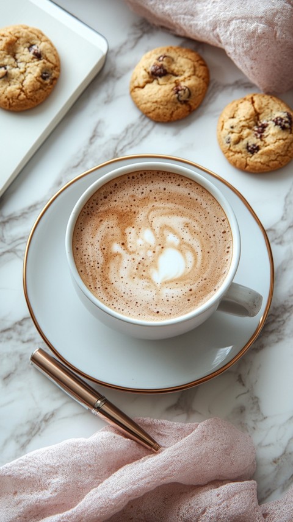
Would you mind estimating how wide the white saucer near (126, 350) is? 0.160 metres
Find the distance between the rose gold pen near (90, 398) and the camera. 0.555 metres
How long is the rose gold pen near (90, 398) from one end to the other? 0.106 metres
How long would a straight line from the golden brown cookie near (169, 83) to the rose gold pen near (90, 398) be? 0.232 metres
